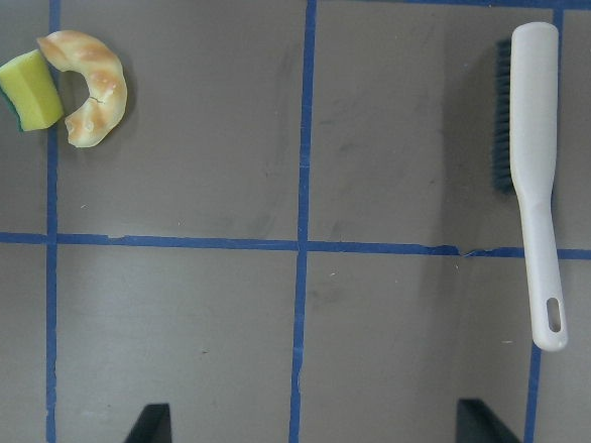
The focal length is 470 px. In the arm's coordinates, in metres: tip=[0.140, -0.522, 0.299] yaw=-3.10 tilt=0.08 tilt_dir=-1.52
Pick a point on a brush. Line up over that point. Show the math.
Brush: at (526, 60)
Going straight down, the gripper lands at: (290, 297)
Error right in the picture: about 0.202 m
Error up in the picture: about 0.207 m
Picture right, in the arm's axes = (cos(yaw), sin(yaw)) = (cos(-3.10), sin(-3.10)) = (-0.999, -0.042)
Picture up, in the arm's axes = (-sin(yaw), cos(yaw)) = (0.042, -0.999)
Move = error right * picture right + error up * picture up = 0.202 * (-0.999, -0.042) + 0.207 * (0.042, -0.999) = (-0.193, -0.215) m
New position = tip + move = (0.140, -0.522) + (-0.193, -0.215) = (-0.053, -0.737) m
Distance to move = sqrt((-0.193)^2 + (-0.215)^2) = 0.289 m
Lined up before moving (within 0.02 m)? 0.289 >= 0.02, so no
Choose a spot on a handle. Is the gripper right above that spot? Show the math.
Handle: at (547, 305)
Going straight down, the gripper lands at: (290, 297)
Error right in the picture: about 0.209 m
Error up in the picture: about 0.001 m
Picture right, in the arm's axes = (cos(yaw), sin(yaw)) = (cos(-3.10), sin(-3.10)) = (-0.999, -0.042)
Picture up, in the arm's axes = (-sin(yaw), cos(yaw)) = (0.042, -0.999)
Move = error right * picture right + error up * picture up = 0.209 * (-0.999, -0.042) + 0.001 * (0.042, -0.999) = (-0.209, -0.010) m
New position = tip + move = (0.140, -0.522) + (-0.209, -0.010) = (-0.069, -0.532) m
Distance to move = sqrt((-0.209)^2 + (-0.010)^2) = 0.209 m
Lined up (within 0.02 m)? 0.209 >= 0.02, so no
